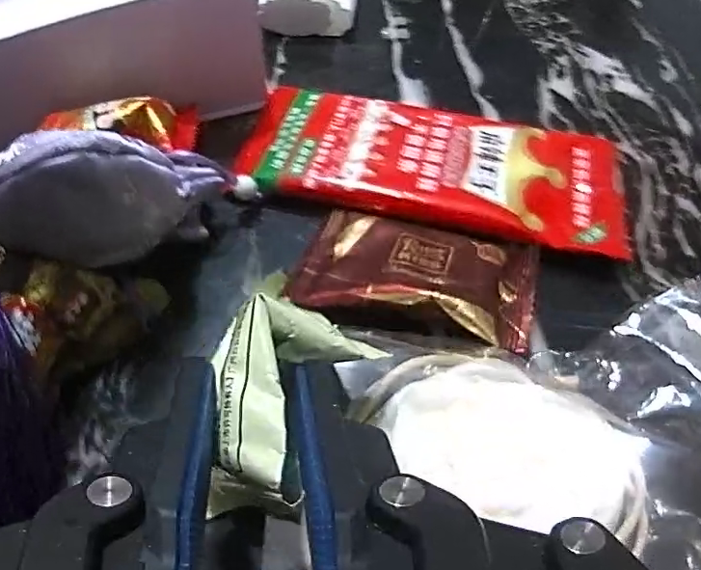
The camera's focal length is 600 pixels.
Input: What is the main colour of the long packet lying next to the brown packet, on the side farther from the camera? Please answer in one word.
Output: Red
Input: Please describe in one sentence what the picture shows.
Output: The picture shows a gripper over a dark marbled surface on which several wrapped packets, a greyish-purple fabric item and a round white item in clear plastic are lying.
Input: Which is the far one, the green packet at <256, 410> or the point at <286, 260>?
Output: The point at <286, 260>
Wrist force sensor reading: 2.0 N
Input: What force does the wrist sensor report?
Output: The wrist sensor reports a force of 2.0 N.
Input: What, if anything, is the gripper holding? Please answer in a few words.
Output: A pale green packet
